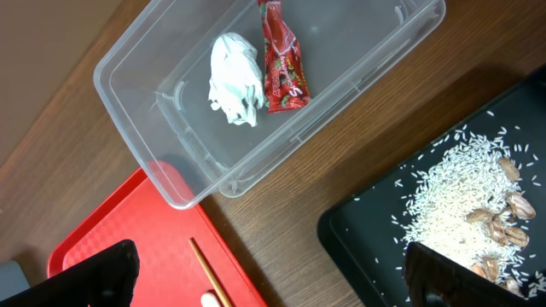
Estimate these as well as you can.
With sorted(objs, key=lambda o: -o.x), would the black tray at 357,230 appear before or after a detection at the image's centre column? before
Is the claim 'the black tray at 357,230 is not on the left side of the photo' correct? yes
